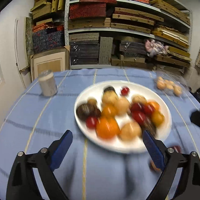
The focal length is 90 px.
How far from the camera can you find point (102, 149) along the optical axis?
179mm

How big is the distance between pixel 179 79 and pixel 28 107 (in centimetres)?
65.7

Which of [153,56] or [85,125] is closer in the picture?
[85,125]

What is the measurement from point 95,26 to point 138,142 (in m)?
1.242

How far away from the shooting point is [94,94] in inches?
11.85

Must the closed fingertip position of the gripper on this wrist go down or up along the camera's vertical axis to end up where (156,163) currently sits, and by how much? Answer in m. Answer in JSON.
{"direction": "down", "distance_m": 0.017}

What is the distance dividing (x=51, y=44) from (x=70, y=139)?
1461mm

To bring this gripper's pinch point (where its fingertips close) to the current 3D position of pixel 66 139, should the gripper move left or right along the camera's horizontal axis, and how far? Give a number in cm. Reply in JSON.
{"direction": "left", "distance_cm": 4.9}

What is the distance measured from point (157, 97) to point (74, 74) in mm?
405

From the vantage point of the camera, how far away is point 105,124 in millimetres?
175

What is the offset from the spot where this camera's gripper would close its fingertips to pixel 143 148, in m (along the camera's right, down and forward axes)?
(0.066, 0.045, 0.011)

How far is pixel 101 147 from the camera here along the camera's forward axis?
0.181 metres

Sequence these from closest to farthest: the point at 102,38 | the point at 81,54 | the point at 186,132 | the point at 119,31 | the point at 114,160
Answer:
the point at 114,160
the point at 186,132
the point at 119,31
the point at 102,38
the point at 81,54

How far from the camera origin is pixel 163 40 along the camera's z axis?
913mm

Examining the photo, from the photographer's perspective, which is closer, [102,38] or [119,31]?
[119,31]

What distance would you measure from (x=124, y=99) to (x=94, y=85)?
12.1cm

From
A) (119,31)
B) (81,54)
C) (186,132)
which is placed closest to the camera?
(186,132)

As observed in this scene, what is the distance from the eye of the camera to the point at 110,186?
115 mm

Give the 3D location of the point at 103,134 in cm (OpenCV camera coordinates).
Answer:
(0.6, 6.6, 17.2)

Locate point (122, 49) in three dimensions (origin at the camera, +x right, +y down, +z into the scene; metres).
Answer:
(0.274, -0.666, 1.098)

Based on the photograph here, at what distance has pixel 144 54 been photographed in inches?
43.33

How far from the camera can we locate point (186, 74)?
3.658 ft

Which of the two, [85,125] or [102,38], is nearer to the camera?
[85,125]

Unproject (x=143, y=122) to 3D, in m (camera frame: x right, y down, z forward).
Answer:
(0.094, 0.050, 0.187)

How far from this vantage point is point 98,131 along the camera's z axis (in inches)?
6.92

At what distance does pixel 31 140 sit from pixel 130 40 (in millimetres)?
1365

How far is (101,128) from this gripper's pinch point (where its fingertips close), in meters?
0.048
